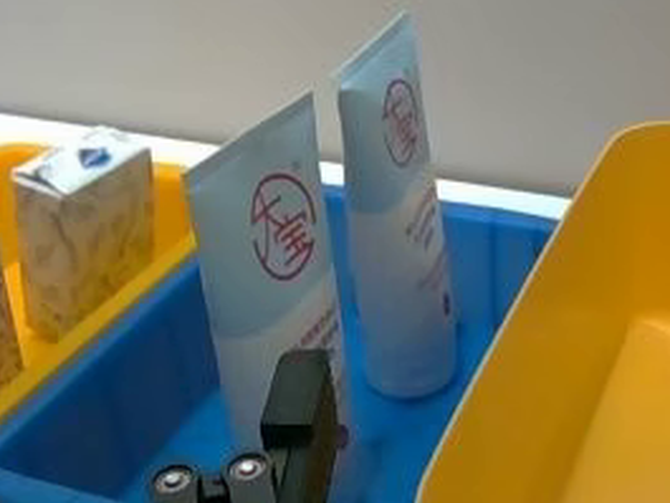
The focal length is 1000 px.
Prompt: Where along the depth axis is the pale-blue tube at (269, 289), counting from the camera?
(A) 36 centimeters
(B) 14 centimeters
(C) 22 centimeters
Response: A

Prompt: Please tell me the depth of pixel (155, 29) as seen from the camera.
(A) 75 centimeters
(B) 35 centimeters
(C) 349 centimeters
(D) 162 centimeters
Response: A

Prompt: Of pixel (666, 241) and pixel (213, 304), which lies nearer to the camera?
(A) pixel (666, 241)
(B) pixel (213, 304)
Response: B

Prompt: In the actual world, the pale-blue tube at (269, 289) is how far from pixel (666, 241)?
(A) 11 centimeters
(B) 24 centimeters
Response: B

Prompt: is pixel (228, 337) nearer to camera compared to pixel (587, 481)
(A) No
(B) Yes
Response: B

